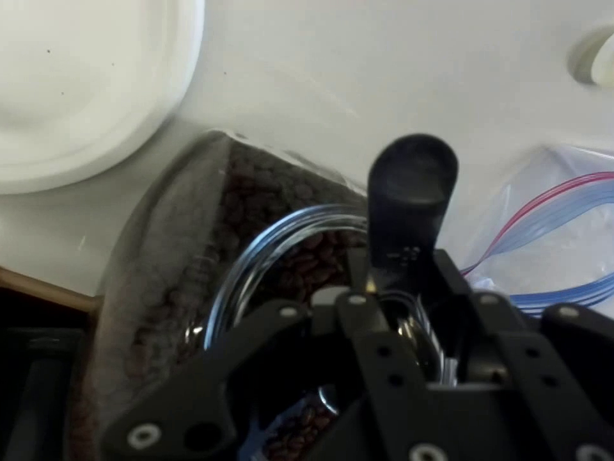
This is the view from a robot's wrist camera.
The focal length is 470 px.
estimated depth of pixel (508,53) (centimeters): 28
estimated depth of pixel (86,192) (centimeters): 29
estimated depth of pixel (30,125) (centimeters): 26
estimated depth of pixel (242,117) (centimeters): 28
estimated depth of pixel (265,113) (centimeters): 28
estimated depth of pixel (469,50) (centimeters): 28
